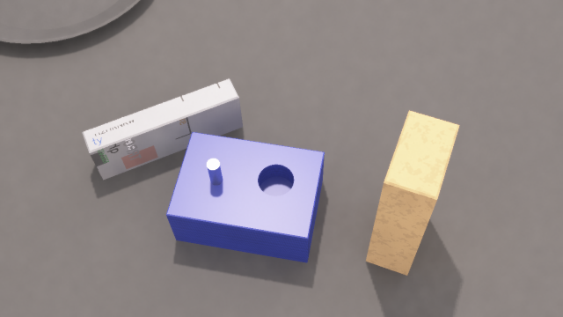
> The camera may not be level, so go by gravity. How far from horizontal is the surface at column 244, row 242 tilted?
90°
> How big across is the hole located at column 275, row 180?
0.018 m
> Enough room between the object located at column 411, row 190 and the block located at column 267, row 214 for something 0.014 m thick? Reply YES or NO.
YES
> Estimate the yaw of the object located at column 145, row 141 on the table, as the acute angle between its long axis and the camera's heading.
68°
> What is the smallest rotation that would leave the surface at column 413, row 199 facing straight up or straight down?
90°
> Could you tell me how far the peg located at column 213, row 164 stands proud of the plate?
0.015 m
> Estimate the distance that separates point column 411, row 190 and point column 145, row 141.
0.152 m
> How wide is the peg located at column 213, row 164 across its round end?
0.006 m
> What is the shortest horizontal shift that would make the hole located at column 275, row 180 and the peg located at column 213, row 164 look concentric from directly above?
0.029 m
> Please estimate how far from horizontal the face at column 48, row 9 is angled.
0°
